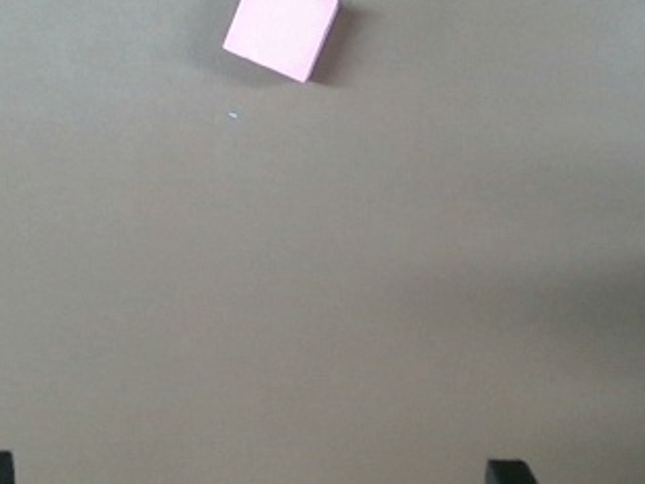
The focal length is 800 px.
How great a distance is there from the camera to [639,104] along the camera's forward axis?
58.8 cm

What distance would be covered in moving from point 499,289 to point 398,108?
6.27 inches

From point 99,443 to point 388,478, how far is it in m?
0.24

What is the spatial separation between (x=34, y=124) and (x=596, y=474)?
0.52 m

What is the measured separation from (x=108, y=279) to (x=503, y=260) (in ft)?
1.01

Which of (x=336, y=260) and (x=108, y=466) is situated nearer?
(x=336, y=260)

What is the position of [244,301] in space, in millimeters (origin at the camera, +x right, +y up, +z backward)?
(-61, -46, -628)

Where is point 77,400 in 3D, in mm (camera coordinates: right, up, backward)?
(-199, -128, -648)

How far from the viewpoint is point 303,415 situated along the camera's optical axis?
2.115ft

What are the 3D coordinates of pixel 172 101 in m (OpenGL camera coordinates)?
(-0.114, 0.106, -0.598)

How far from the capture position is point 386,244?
615 millimetres

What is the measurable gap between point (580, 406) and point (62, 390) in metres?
0.41

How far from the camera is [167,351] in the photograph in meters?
0.64

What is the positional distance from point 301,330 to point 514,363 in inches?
6.58

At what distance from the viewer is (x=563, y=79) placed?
23.07 inches

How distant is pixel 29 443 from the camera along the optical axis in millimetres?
657

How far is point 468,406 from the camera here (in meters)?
0.64

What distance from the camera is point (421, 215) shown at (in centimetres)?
61.0

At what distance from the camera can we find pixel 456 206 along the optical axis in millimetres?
608

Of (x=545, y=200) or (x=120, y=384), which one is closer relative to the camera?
(x=545, y=200)
